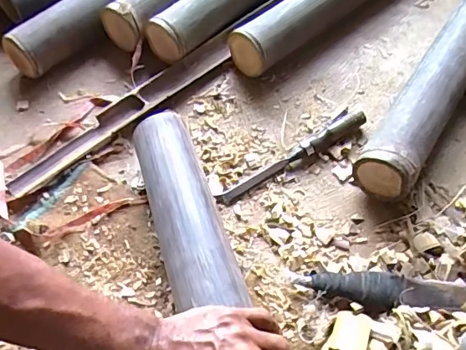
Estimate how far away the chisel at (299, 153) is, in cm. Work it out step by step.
Opposite edges: (223, 205), (364, 113)
Physical size: about 23.2 cm
Apparent size = sqrt((364 - 223)^2 + (205 - 113)^2) = 168 px
Focal length: about 480 px
Distance from the camera = focal length * physical size / apparent size = 480 * 23.2 / 168 = 66.3 cm
